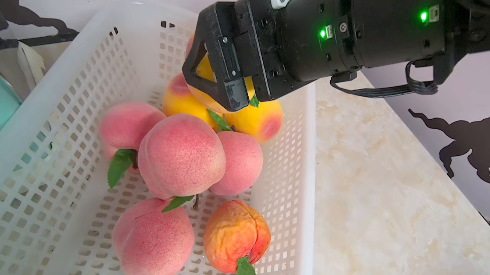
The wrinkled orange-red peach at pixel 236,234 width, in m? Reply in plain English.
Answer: From the image, the width of the wrinkled orange-red peach at pixel 236,234 is estimated at 0.068 metres.
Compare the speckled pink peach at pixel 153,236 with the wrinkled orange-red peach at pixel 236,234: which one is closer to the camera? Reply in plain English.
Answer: Between the speckled pink peach at pixel 153,236 and the wrinkled orange-red peach at pixel 236,234, the one more in the foreground is the speckled pink peach.
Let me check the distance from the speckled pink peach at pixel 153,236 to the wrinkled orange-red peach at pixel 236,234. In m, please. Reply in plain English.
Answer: The direct distance between the speckled pink peach at pixel 153,236 and the wrinkled orange-red peach at pixel 236,234 works out to 0.075 metres.
